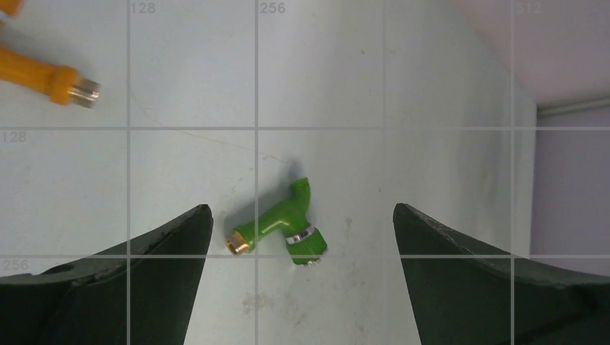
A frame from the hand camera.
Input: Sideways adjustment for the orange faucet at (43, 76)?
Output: 169 millimetres to the left.
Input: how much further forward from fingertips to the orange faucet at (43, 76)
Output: About 95 millimetres.
